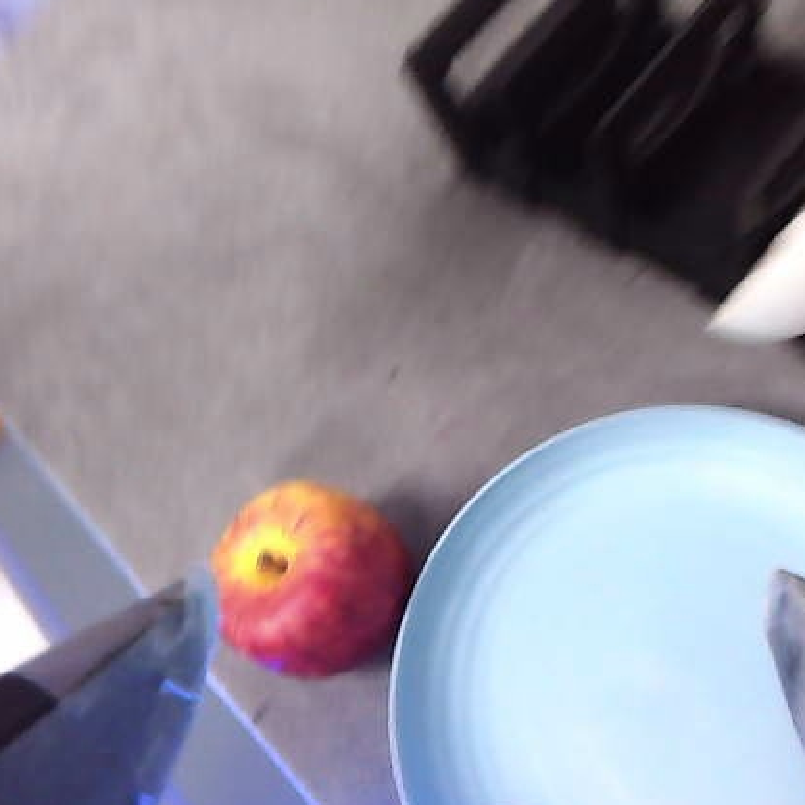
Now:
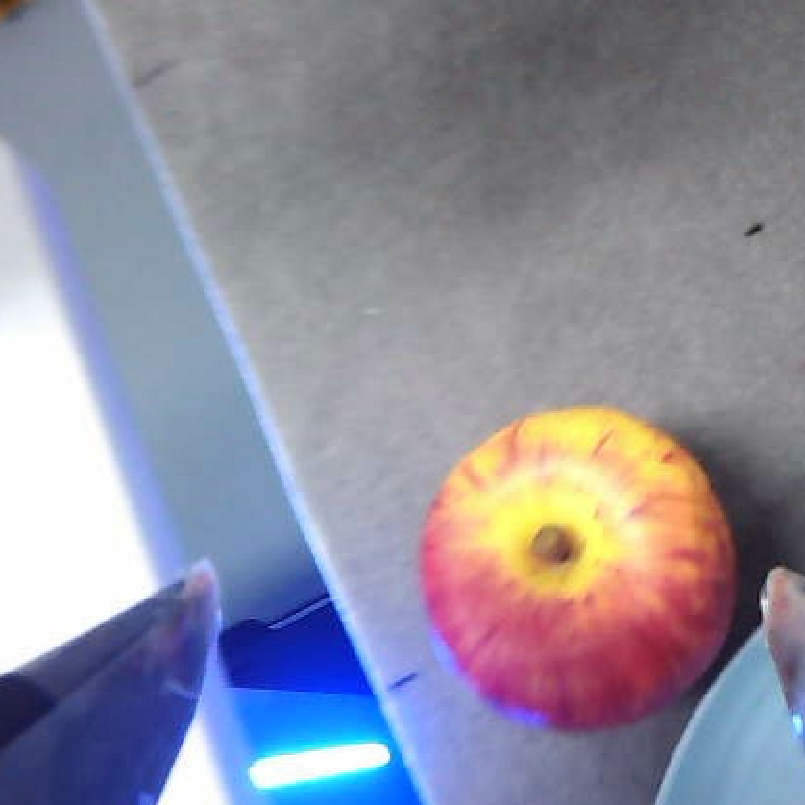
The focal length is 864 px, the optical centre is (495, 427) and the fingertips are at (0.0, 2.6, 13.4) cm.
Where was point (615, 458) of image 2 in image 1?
[284, 505]
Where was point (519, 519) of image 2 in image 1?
[247, 555]
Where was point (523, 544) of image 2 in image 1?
[253, 567]
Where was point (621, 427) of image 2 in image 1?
[288, 490]
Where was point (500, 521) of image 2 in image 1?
[238, 560]
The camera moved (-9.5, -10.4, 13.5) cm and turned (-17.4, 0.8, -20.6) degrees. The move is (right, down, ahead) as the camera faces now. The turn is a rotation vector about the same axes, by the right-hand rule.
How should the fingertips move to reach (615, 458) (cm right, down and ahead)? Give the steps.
In image 1: (284, 505)
Lens distortion: small
With the camera's turn undone = (284, 505) rotated by (17.4, -0.8, 20.6) degrees = (298, 159)
Parallax in x = 298 - 615 = -317 px
Pixels from centre = 298 - 495 = -197 px
Depth = (focal length * move right - pixels from centre * move ahead) / parallax = (864 * (-9.5) - (-197) * 13.5) / (-317) = (-8208 - (-2659.5)) / (-317) = -5548.5 / (-317) = 17.5 cm
Right of the camera = (x - centre x) * depth / focal length = (615 - 495) * 17.5 / 864 = 2.4 cm
Down from the camera = (y - centre y) * depth / focal length = (458 - 427) * 17.5 / 864 = 0.6 cm
Offset = (right, down, depth) - fingertips = (2.4, 0.6, 17.5) - (0.0, 2.6, 13.4) = (2.4, -2.0, 4.1) cm
Is that point where the fingertips would close? no
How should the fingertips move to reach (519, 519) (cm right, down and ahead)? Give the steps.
In image 1: (247, 555)
Lens distortion: small
With the camera's turn undone = (247, 555) rotated by (17.4, -0.8, 20.6) degrees = (247, 196)
Parallax in y = 196 - 519 = -323 px
Pixels from centre = 196 - 427 = -231 px
Depth = (focal length * move down - pixels from centre * move ahead) / parallax = (864 * (-10.4) - (-231) * 13.5) / (-323) = (-8985.6 - (-3118.5)) / (-323) = -5867.1 / (-323) = 18.2 cm
Right of the camera = (x - centre x) * depth / focal length = (519 - 495) * 18.2 / 864 = 0.5 cm
Down from the camera = (y - centre y) * depth / focal length = (519 - 427) * 18.2 / 864 = 1.9 cm
Offset = (right, down, depth) - fingertips = (0.5, 1.9, 18.2) - (0.0, 2.6, 13.4) = (0.5, -0.7, 4.8) cm
Is that point where the fingertips would close? no
